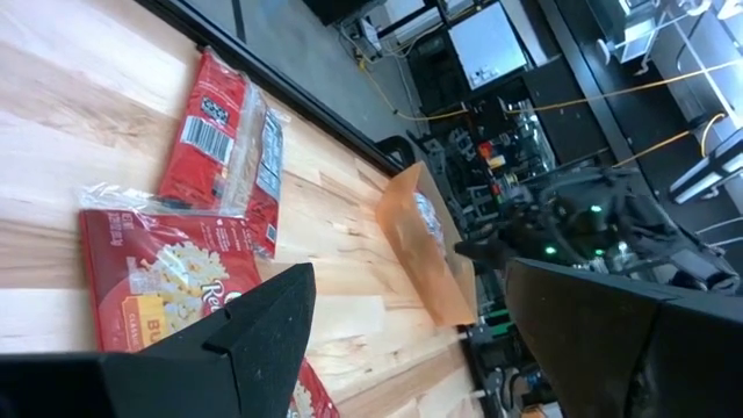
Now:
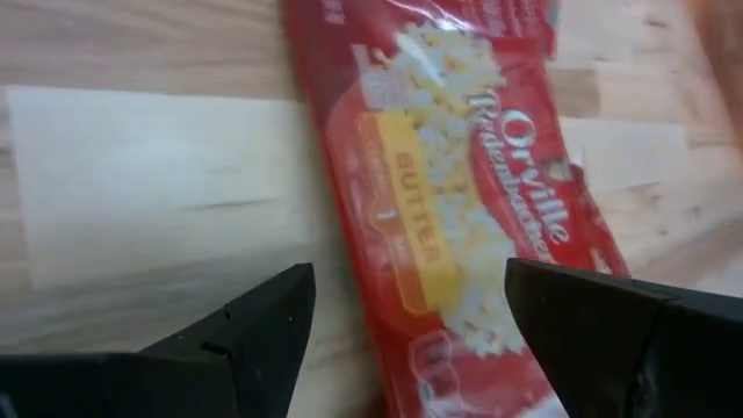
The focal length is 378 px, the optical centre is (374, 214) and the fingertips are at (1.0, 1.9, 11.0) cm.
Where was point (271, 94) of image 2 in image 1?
[62, 285]
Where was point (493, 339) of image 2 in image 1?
out of view
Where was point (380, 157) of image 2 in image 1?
[136, 323]
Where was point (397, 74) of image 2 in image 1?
[155, 273]
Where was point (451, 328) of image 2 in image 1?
out of view
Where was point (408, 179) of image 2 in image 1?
[154, 336]
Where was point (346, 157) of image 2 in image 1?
[112, 324]
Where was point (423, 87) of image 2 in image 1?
[171, 280]
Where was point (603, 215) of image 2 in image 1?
[314, 358]
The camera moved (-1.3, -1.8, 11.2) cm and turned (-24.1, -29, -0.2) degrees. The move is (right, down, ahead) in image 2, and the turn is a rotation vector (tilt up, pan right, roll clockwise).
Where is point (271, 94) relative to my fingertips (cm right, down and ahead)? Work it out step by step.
Match in image 1: (62, 285)
Lens distortion: small, but the parallax is too slight for a reliable depth
Estimated depth: about 10.7 cm
Right of the camera = (x - centre x) * depth / focal length = (271 - 374) * 10.7 / 378 = -2.9 cm
Down from the camera = (y - centre y) * depth / focal length = (94 - 214) * 10.7 / 378 = -3.4 cm
From the fingertips = (right, down, depth) - fingertips = (-2.9, -3.4, 10.7) - (1.0, 1.9, 11.0) = (-3.9, -5.3, -0.3) cm
Would the fingertips close on that exact spot? no
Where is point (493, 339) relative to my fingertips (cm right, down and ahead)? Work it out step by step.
Match in image 1: out of view, so can't triangulate
Estimated depth: about 13.2 cm
Right of the camera = (x - centre x) * depth / focal length = (493 - 374) * 13.2 / 378 = 4.2 cm
Down from the camera = (y - centre y) * depth / focal length = (339 - 214) * 13.2 / 378 = 4.4 cm
From the fingertips = (right, down, depth) - fingertips = (4.2, 4.4, 13.2) - (1.0, 1.9, 11.0) = (3.2, 2.5, 2.2) cm
Would the fingertips close on that exact spot? no
